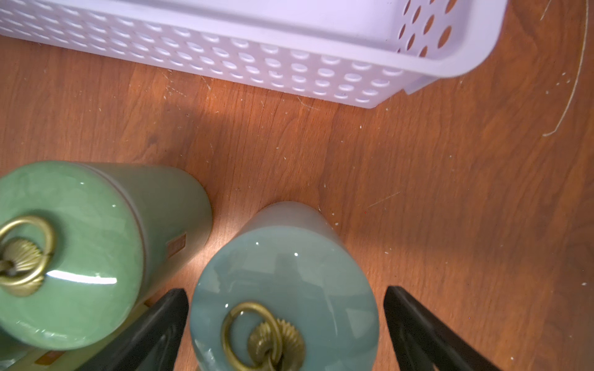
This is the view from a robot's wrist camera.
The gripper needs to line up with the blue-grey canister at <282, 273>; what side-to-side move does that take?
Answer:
left 3 mm
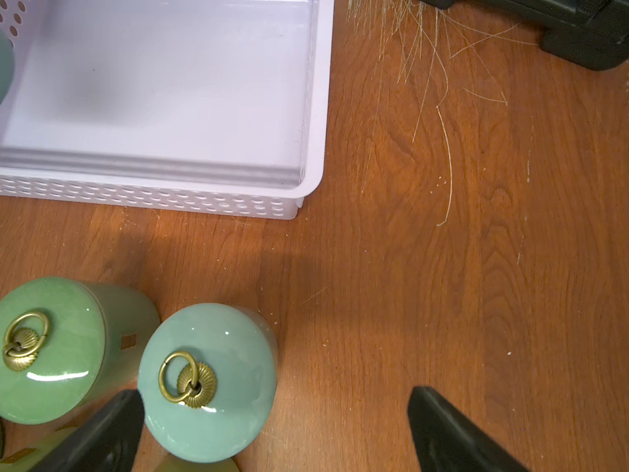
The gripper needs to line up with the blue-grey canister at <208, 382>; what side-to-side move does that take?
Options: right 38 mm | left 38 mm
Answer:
left 38 mm
